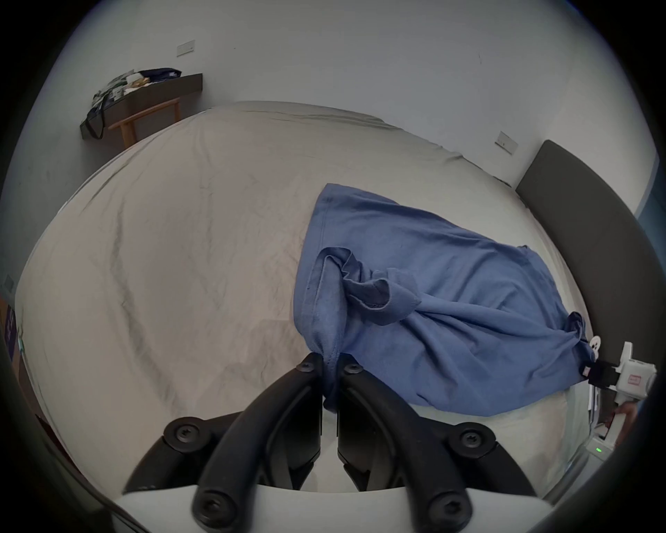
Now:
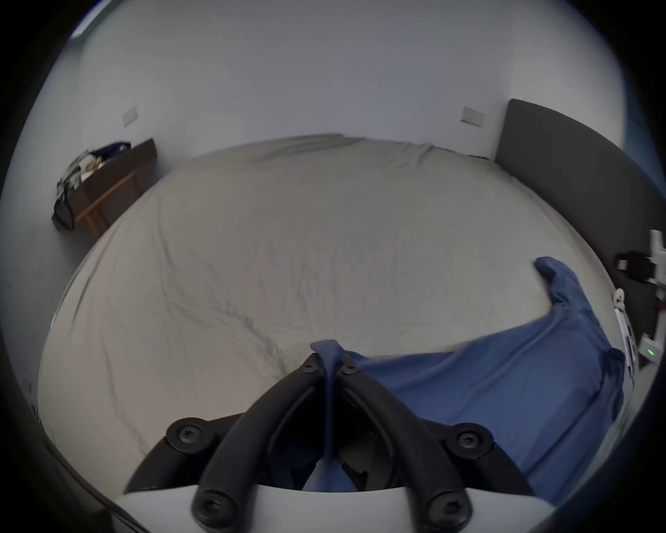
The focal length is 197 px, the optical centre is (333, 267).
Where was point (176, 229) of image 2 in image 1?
[220, 147]
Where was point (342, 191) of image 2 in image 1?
[375, 160]
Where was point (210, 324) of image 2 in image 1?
[245, 214]
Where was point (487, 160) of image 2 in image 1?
[508, 186]
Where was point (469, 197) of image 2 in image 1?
[480, 202]
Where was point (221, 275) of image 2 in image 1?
[262, 184]
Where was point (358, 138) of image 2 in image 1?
[397, 128]
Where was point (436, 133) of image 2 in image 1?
[469, 146]
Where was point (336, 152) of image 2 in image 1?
[375, 132]
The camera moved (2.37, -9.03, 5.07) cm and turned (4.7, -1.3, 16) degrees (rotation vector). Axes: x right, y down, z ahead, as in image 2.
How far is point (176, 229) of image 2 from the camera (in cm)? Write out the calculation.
Match in image 1: (220, 147)
Lens distortion: too large to triangulate
Estimated depth ≈ 36.1 cm
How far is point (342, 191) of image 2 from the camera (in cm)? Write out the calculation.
Match in image 1: (375, 160)
Lens distortion: too large to triangulate
Estimated depth ≈ 43.9 cm
